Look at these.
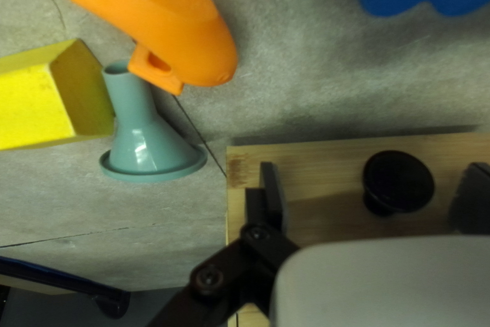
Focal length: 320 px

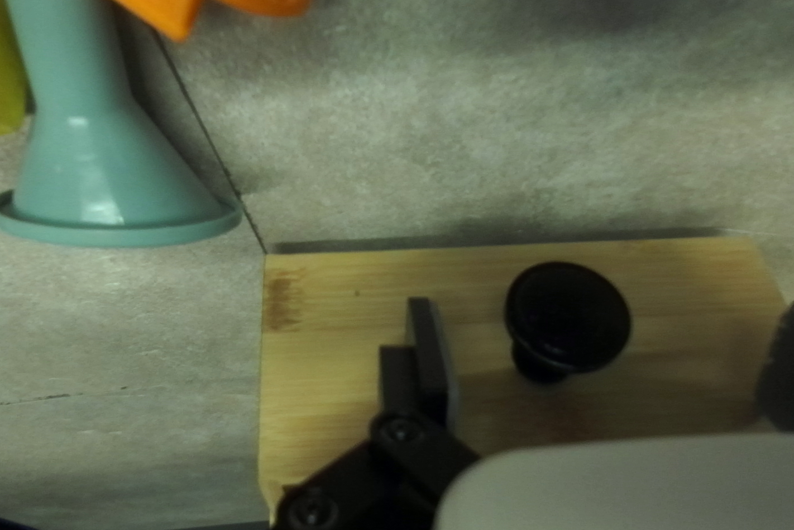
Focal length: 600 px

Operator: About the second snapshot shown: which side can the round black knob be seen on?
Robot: right
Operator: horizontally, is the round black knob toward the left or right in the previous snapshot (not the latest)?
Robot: right
